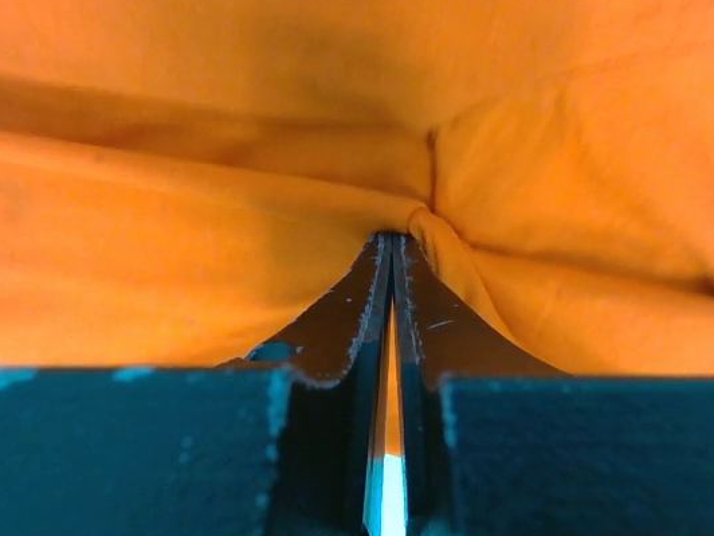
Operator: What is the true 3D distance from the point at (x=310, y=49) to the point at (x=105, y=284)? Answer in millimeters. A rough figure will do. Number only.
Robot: 98
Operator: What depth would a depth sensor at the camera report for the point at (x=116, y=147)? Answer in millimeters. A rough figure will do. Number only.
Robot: 155
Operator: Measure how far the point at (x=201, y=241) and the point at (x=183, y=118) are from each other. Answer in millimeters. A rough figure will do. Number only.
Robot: 36
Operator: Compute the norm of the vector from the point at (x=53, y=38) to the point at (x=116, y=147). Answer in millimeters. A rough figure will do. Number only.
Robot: 33
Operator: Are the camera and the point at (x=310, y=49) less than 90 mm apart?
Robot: no
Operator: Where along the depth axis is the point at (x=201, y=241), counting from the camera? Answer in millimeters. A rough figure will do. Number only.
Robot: 160
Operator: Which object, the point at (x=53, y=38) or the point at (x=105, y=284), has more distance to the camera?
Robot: point at (x=105, y=284)
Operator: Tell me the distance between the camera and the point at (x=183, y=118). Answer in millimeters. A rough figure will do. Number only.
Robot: 148
